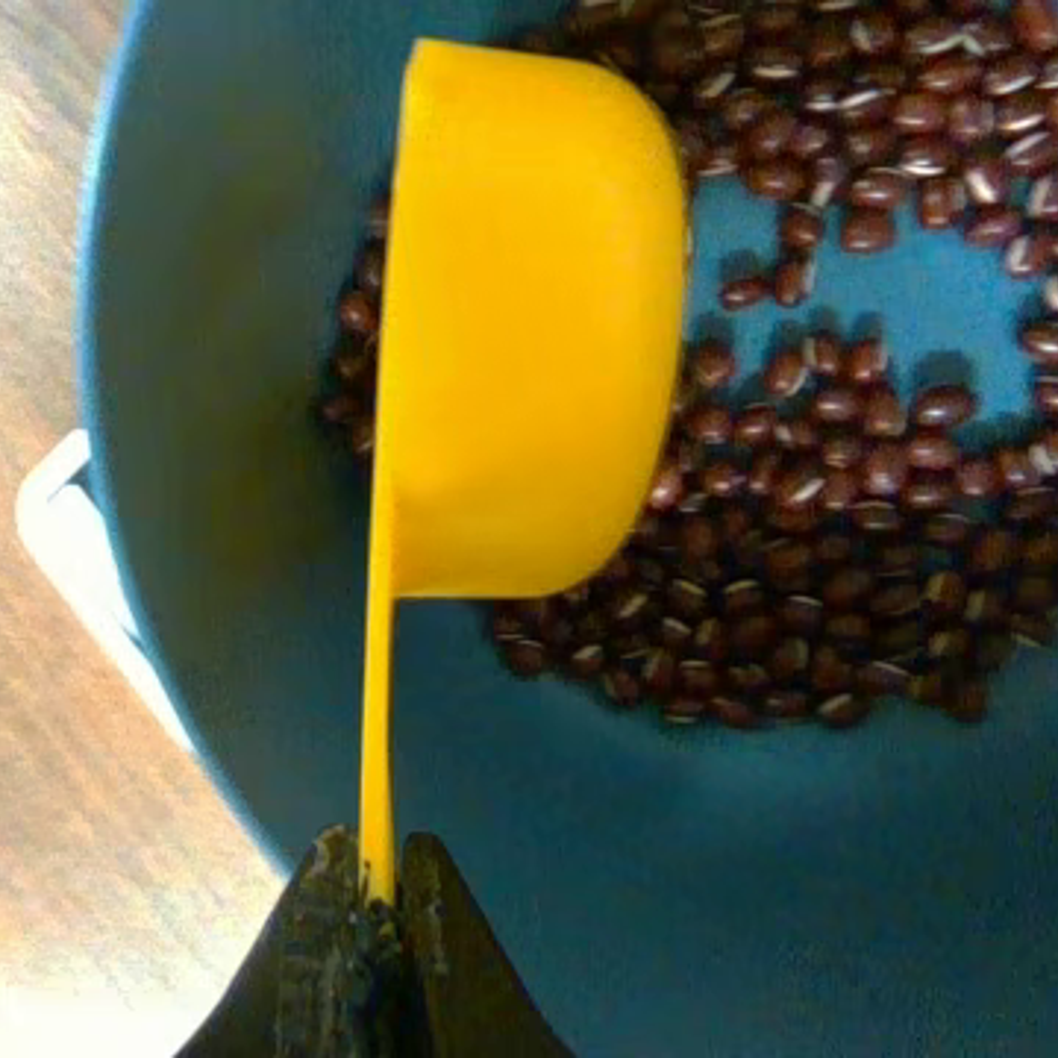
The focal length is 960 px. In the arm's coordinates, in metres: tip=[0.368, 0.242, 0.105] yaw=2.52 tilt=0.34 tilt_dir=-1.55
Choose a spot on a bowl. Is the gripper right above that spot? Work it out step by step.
Bowl: at (1035, 883)
Where the gripper would land: (461, 709)
Gap right in the image ≈ 0.077 m
Gap up in the image ≈ -0.016 m
Image right, in the arm's axes = (cos(yaw), sin(yaw)) = (cos(2.52), sin(2.52)) = (-0.813, 0.582)
Image up, in the arm's axes = (-sin(yaw), cos(yaw)) = (-0.582, -0.813)
Move = gap right * image right + gap up * image up = 0.077 * (-0.813, 0.582) + (-0.016) * (-0.582, -0.813) = (-0.053, 0.058) m
Target = tip + move = (0.368, 0.242) + (-0.053, 0.058) = (0.315, 0.300) m
Distance to move = sqrt((-0.053)^2 + 0.058^2) = 0.079 m
Lined up (within 0.02 m)? 0.079 >= 0.02, so no
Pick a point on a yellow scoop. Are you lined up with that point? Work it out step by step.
Yellow scoop: at (539, 201)
Where the gripper would land: (461, 709)
Gap right in the image ≈ 0.011 m
Gap up in the image ≈ 0.068 m
Image right, in the arm's axes = (cos(yaw), sin(yaw)) = (cos(2.52), sin(2.52)) = (-0.813, 0.582)
Image up, in the arm's axes = (-sin(yaw), cos(yaw)) = (-0.582, -0.813)
Move = gap right * image right + gap up * image up = 0.011 * (-0.813, 0.582) + 0.068 * (-0.582, -0.813) = (-0.049, -0.049) m
Target = tip + move = (0.368, 0.242) + (-0.049, -0.049) = (0.319, 0.193) m
Distance to move = sqrt((-0.049)^2 + (-0.049)^2) = 0.069 m
Lined up (within 0.02 m)? 0.069 >= 0.02, so no
